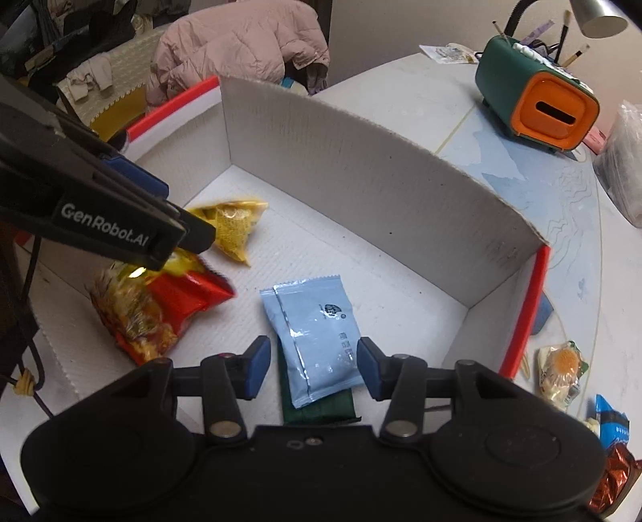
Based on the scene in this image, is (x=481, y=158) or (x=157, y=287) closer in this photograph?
(x=157, y=287)

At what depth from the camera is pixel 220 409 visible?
6.3 cm

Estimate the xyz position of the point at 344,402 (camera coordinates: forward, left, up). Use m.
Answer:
(0.184, -0.020, -0.085)

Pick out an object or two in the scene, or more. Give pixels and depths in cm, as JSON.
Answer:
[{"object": "light blue packet", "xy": [317, 337], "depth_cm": 18.5}, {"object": "dark green packet", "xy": [321, 410], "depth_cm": 18.0}]

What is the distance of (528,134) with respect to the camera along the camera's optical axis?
340 millimetres

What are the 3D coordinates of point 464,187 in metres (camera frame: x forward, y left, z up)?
(0.159, -0.091, 0.052)

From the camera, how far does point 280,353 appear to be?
203 millimetres

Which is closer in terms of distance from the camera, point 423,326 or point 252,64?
point 423,326

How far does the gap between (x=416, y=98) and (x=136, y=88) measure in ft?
4.904

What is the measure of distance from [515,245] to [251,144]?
8.99 inches

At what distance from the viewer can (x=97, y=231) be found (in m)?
0.066

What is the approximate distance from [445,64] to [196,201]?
589 millimetres

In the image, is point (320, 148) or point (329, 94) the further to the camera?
point (329, 94)

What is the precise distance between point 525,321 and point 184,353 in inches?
8.68

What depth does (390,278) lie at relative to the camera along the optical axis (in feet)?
0.789

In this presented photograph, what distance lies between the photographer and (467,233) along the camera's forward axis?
18.0 centimetres

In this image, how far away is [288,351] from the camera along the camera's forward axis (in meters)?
0.179

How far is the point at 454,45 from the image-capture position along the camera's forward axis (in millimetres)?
546
